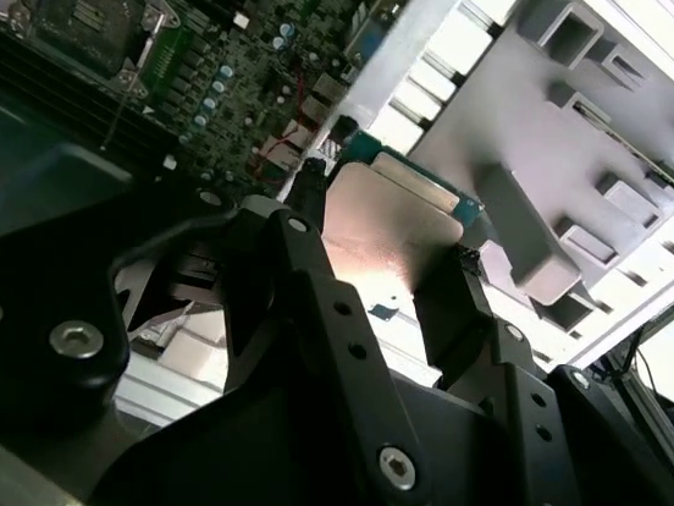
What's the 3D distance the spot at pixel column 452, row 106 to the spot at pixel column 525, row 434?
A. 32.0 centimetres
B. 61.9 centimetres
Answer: A
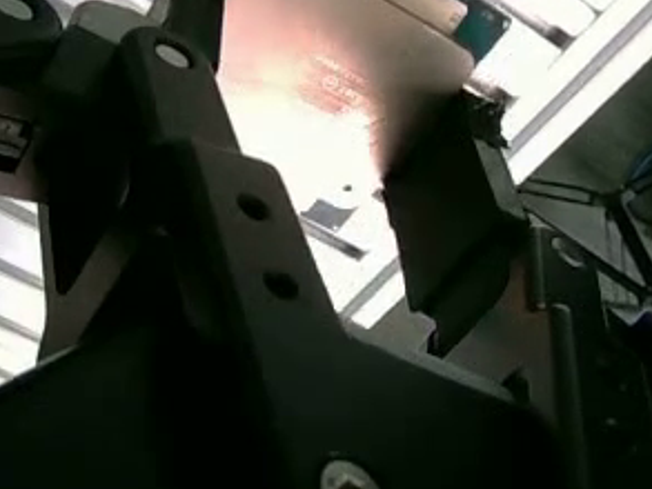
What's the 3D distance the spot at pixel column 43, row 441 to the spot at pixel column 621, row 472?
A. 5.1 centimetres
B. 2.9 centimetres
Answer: A
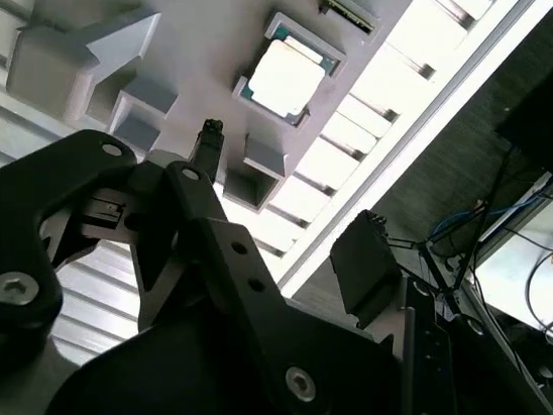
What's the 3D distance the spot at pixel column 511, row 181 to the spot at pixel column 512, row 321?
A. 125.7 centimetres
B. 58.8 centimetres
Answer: B
